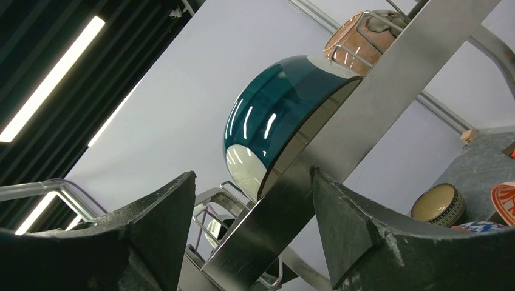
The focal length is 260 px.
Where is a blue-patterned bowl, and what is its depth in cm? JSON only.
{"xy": [286, 104], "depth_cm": 14.1}
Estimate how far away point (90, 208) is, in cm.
91.1
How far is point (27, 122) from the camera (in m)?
1.909
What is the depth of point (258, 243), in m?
0.158
